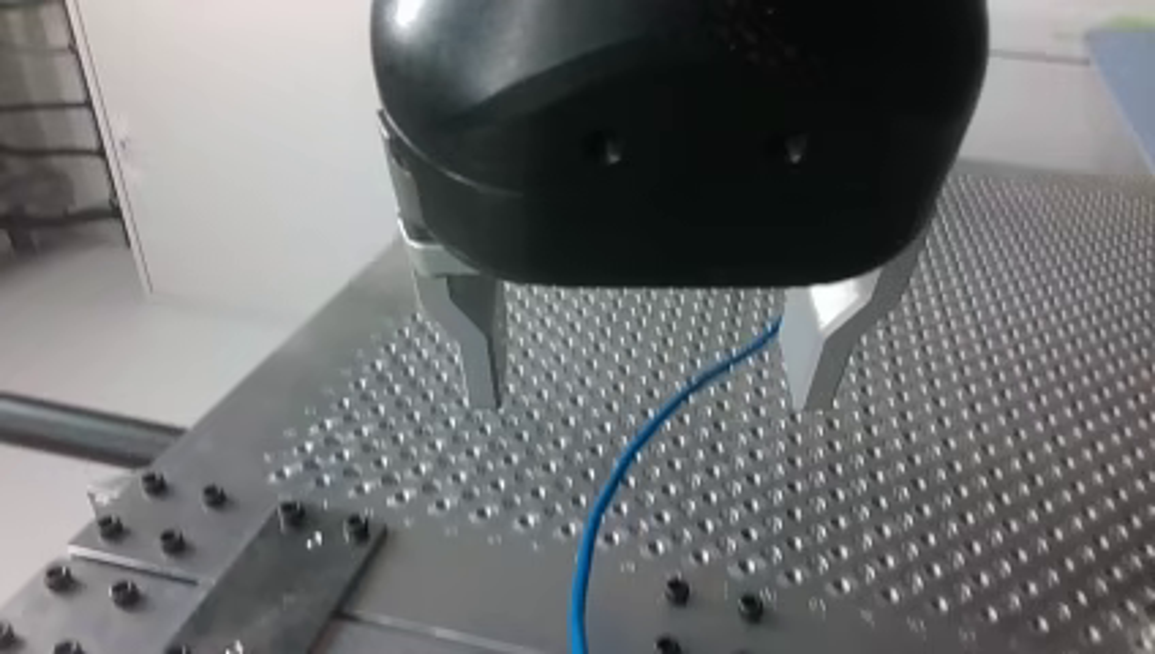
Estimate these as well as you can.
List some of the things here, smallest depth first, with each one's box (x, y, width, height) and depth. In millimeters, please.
- metal plate: [0, 559, 202, 95], 317 mm
- black bolt: [109, 580, 33, 28], 323 mm
- black bolt: [44, 564, 30, 27], 327 mm
- metal plate: [172, 504, 212, 150], 333 mm
- black bolt: [738, 594, 27, 30], 340 mm
- black bolt: [665, 575, 24, 30], 345 mm
- black bolt: [161, 529, 27, 24], 348 mm
- black bolt: [95, 515, 30, 25], 353 mm
- black bolt: [346, 515, 24, 27], 357 mm
- metal plate: [71, 469, 201, 114], 358 mm
- black bolt: [278, 501, 27, 28], 359 mm
- black bolt: [202, 485, 27, 25], 373 mm
- black bolt: [142, 471, 27, 25], 378 mm
- metal plate: [161, 166, 994, 488], 422 mm

